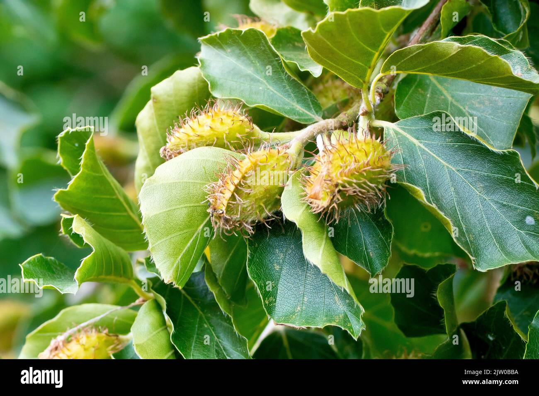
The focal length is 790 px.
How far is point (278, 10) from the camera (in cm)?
27.3
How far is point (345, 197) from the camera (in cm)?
19.7
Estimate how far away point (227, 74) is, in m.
0.23
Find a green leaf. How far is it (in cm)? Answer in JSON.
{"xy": [180, 211], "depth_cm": 20.2}
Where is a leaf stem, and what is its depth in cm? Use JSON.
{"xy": [97, 319], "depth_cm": 24.5}
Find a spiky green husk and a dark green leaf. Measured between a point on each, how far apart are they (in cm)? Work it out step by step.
Spiky green husk: pixel (210, 130), depth ≈ 21.3 cm
Dark green leaf: pixel (464, 105), depth ≈ 22.8 cm
Gap in the image plane ≈ 7.3 cm
Depth gap = 22.8 − 21.3 = 1.5 cm
Straight-line distance = √(gap in the image plane² + depth gap²) = √(7.3² + 1.5²) = 7.5 cm
